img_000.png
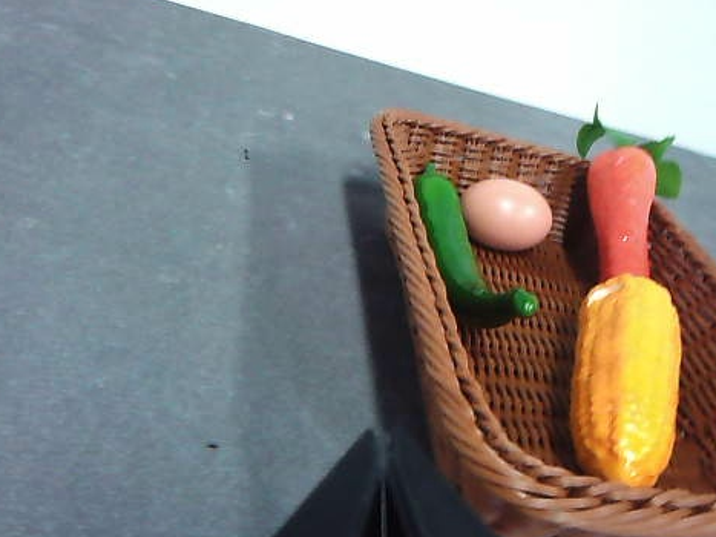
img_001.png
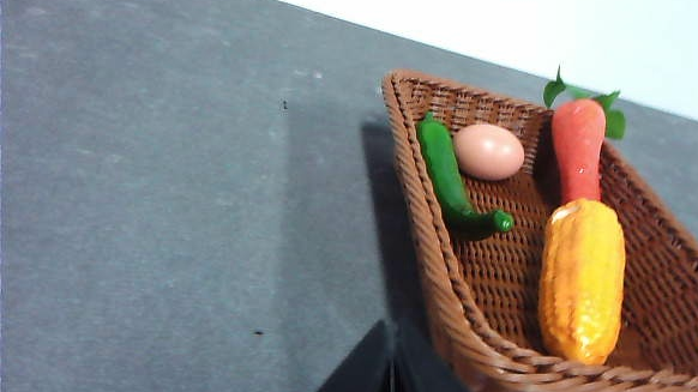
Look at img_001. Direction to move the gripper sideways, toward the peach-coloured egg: right.
